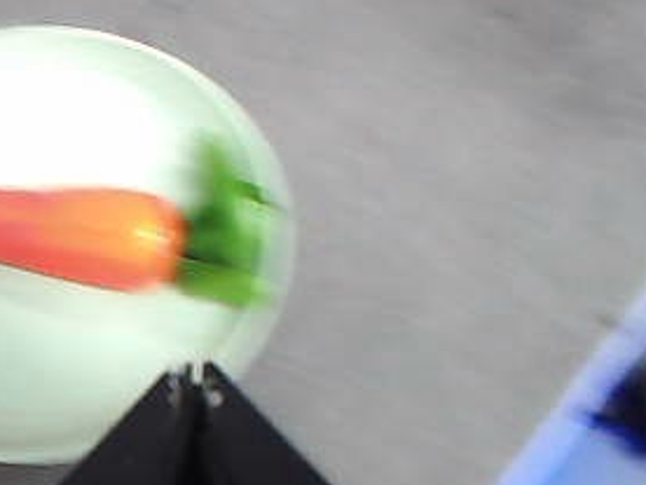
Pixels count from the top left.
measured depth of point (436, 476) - 42 cm
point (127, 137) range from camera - 46 cm
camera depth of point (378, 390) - 43 cm
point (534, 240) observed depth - 47 cm
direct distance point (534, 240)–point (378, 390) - 10 cm
